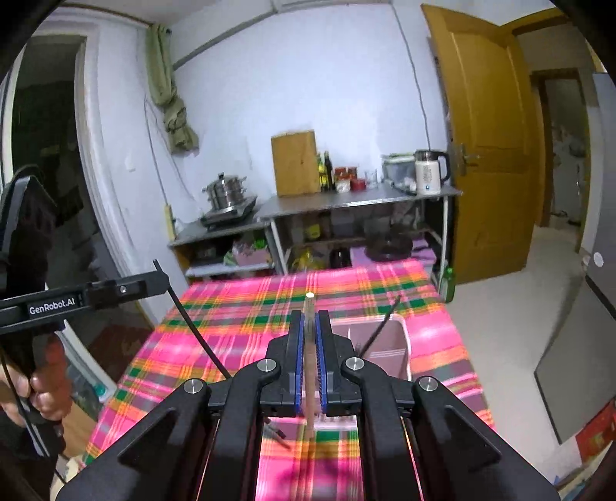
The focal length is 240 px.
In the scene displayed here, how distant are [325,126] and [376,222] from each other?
0.75 metres

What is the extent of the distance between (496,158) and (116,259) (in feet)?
8.14

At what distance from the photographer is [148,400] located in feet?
1.16

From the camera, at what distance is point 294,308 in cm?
57.3

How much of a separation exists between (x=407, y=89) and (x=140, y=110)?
1815 mm

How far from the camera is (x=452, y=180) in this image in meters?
1.20

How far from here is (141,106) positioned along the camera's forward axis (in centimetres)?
104.3

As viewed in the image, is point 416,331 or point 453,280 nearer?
point 416,331

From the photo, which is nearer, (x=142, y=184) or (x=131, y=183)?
(x=131, y=183)

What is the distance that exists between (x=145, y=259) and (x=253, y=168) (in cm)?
99.1

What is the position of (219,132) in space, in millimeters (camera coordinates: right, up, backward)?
(-654, 945, -1507)

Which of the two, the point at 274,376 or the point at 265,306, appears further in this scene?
the point at 265,306

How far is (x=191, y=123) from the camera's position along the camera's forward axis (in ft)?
4.80

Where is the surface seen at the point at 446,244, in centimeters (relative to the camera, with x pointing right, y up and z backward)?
(86.2, 8.9, -128.3)

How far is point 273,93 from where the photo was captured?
1.36 meters

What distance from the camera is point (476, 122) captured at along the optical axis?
3.158ft

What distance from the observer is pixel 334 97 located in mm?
1341

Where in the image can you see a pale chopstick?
(309, 347)
